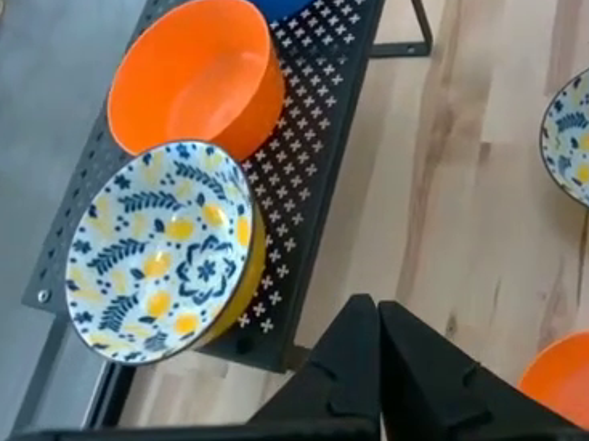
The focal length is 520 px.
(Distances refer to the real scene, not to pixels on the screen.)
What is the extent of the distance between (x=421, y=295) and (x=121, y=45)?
222.3 centimetres

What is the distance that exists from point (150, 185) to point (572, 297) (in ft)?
0.95

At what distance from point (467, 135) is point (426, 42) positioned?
0.10 m

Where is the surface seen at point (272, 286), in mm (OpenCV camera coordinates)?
(-12, 38, 300)

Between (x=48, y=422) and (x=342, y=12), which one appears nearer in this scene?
(x=342, y=12)

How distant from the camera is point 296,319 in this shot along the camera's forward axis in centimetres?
29.2

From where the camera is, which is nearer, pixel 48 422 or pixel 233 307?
pixel 233 307

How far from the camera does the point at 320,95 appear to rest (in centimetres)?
33.5

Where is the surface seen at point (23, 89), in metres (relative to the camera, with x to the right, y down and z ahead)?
(-1.248, -0.608, 2.508)

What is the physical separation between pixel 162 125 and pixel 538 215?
0.28 m

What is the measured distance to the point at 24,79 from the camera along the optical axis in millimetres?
2531

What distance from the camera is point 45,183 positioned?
2173 mm

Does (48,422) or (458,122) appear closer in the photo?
(458,122)

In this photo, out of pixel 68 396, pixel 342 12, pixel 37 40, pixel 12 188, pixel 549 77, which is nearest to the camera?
pixel 342 12

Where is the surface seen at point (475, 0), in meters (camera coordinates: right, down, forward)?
(0.169, -0.204, 0.472)

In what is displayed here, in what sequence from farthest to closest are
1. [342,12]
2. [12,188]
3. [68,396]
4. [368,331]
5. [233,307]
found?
1. [12,188]
2. [68,396]
3. [342,12]
4. [233,307]
5. [368,331]

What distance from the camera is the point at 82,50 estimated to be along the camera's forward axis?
2415mm

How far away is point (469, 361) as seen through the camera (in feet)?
0.24

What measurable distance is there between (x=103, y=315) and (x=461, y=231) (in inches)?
10.37

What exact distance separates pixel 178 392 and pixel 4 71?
268.1cm

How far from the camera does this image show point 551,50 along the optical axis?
0.42 m

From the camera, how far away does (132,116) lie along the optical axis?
1.168 ft

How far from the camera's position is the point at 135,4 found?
93.55 inches
